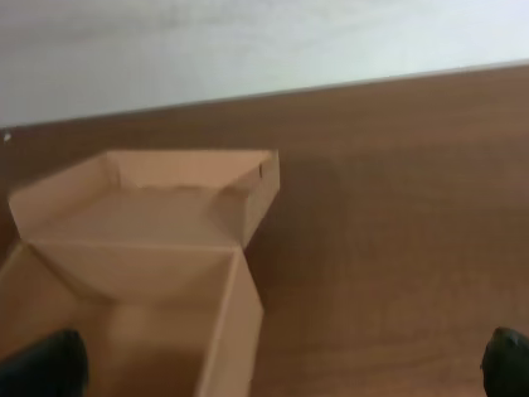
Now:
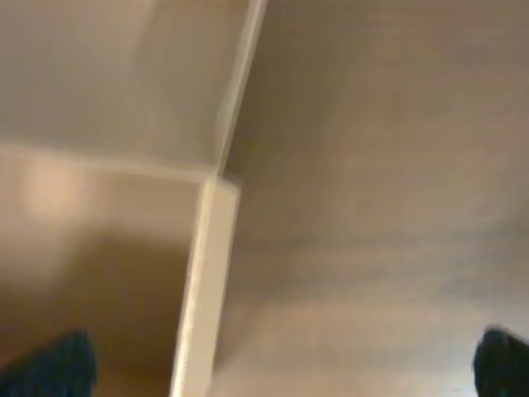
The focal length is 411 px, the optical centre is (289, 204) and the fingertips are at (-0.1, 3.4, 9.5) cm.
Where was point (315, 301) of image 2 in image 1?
[327, 393]
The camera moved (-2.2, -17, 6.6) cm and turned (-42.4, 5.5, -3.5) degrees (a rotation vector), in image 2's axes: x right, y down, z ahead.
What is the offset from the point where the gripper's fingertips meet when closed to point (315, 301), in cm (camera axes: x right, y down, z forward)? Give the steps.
Match in image 1: (327, 393)
Lens distortion: small
Corrected for the turn = (327, 393) rotated by (42.4, -5.5, 3.5) degrees = (283, 73)
Disparity in y = 73 - 301 = -228 px
Pixels from centre = 73 - 204 = -131 px
Depth = (focal length * move down - pixels from centre * move ahead) / disparity = (411 * (-17) - (-131) * 6.6) / (-228) = (-6987 - (-864.6)) / (-228) = -6122.4 / (-228) = 26.9 cm
Right of the camera = (x - centre x) * depth / focal length = (315 - 289) * 26.9 / 411 = 1.7 cm
Down from the camera = (y - centre y) * depth / focal length = (301 - 204) * 26.9 / 411 = 6.3 cm
Offset = (right, down, depth) - fingertips = (1.7, 6.3, 26.9) - (-0.1, 3.4, 9.5) = (1.8, 2.9, 17.4) cm
If I closed now, would that point be between the fingertips? no
